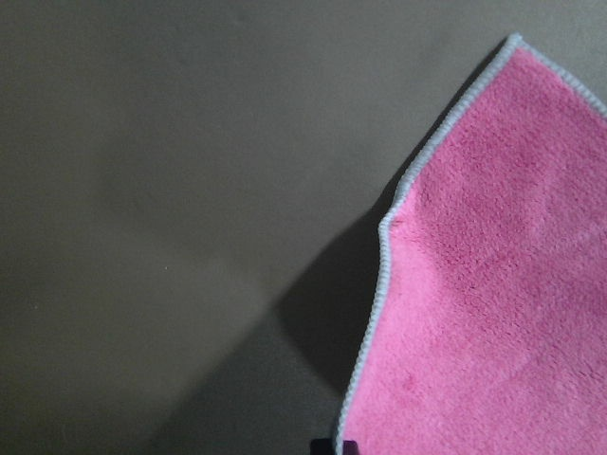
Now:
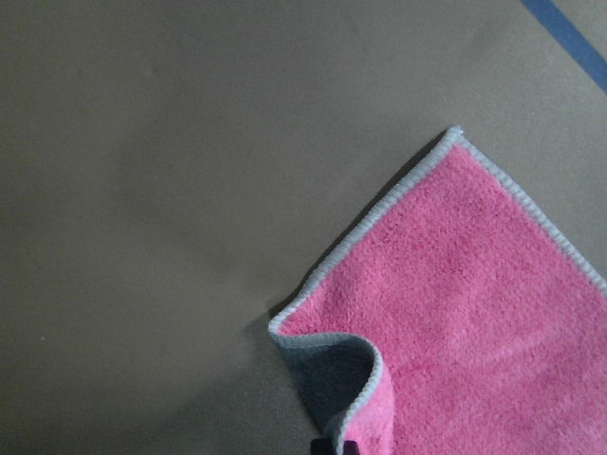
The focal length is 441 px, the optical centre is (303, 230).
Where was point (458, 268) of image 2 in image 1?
[531, 161]
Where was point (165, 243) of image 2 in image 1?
[266, 164]
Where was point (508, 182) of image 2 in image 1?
[569, 77]
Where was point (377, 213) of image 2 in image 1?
[454, 117]
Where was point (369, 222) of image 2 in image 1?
[447, 125]
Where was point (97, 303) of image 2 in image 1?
[211, 225]
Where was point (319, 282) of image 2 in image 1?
[409, 184]
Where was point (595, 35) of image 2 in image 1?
out of view
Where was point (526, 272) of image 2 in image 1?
[593, 160]
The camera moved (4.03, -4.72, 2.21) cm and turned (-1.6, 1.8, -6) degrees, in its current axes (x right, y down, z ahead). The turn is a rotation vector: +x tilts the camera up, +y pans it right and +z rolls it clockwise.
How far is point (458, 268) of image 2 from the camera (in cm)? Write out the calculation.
Match in image 1: (531, 161)
Lens distortion: small
Without the rotation = (531, 161) rotated by (1.6, -1.8, 6) degrees = (521, 173)
Shift in y = 173 - 268 = -95 px
Pixels from centre = 173 - 230 = -57 px
Depth = (focal length * move down - pixels from centre * move ahead) / shift = (441 * (-4.72) - (-57) * 2.21) / (-95) = (-2081.52 - (-125.97)) / (-95) = -1955.55 / (-95) = 20.6 cm
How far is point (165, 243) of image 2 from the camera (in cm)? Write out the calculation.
Match in image 1: (266, 164)
Lens distortion: small
Without the rotation = (266, 164) rotated by (1.6, -1.8, 6) degrees = (260, 147)
Shift in y = 147 - 243 = -96 px
Pixels from centre = 147 - 230 = -83 px
Depth = (focal length * move down - pixels from centre * move ahead) / shift = (441 * (-4.72) - (-83) * 2.21) / (-96) = (-2081.52 - (-183.43)) / (-96) = -1898.09 / (-96) = 19.8 cm
